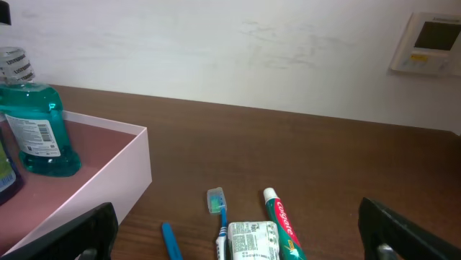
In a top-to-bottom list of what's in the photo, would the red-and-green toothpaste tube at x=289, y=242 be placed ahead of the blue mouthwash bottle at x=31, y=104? No
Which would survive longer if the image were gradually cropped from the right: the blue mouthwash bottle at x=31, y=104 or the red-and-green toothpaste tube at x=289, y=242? The blue mouthwash bottle
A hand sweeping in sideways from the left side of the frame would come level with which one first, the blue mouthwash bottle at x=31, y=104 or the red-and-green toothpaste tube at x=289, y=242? The blue mouthwash bottle
